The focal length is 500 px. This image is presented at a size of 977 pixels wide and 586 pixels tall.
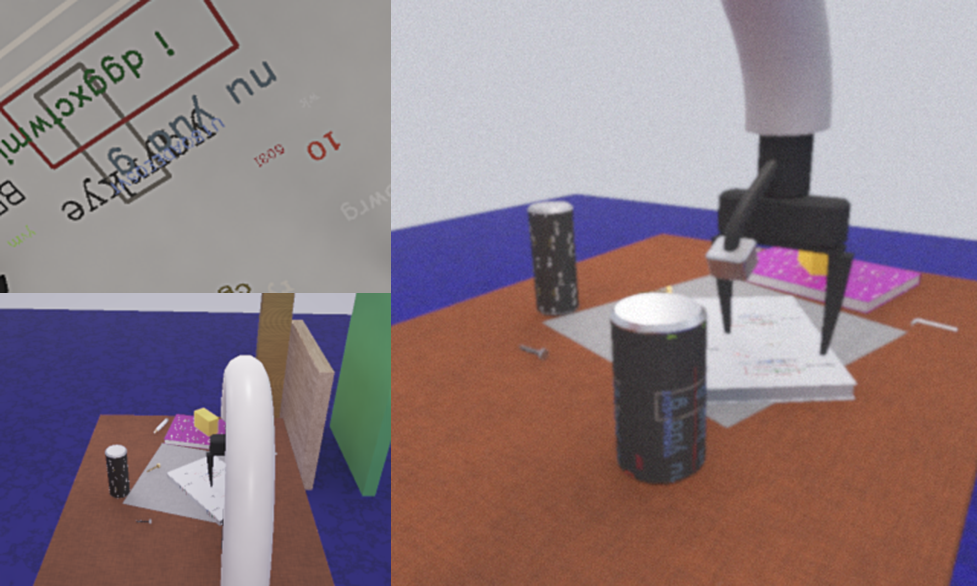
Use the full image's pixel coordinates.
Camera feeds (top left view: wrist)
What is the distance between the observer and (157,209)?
0.115 metres

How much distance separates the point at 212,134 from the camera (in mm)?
106

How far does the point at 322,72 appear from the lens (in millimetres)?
98

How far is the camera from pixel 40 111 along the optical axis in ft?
0.355

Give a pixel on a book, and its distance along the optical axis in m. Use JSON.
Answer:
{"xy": [281, 149], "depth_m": 0.106}
